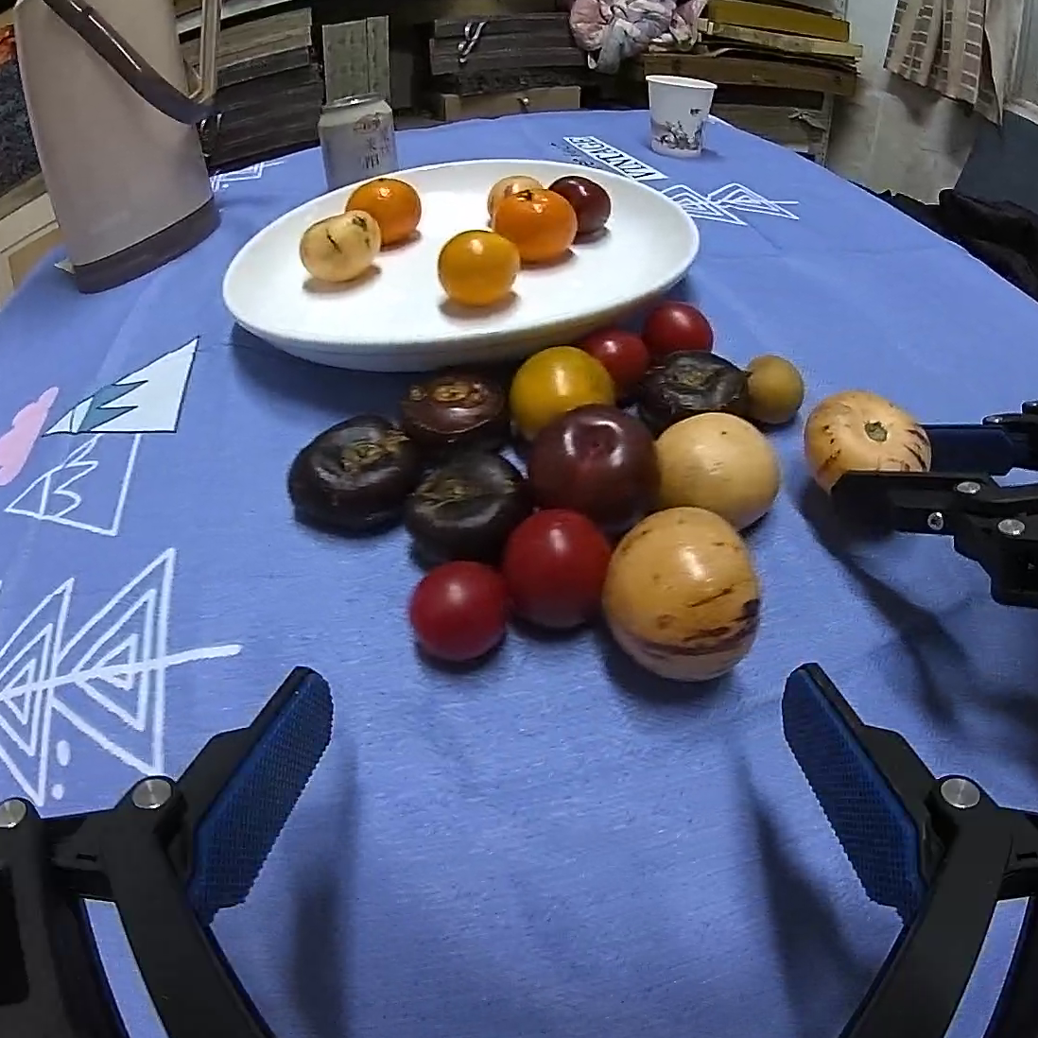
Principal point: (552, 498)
Query: pos of the paper cup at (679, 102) relative to cam, x right, y up, z backward, in m
Result: [0.119, 0.403, -0.465]
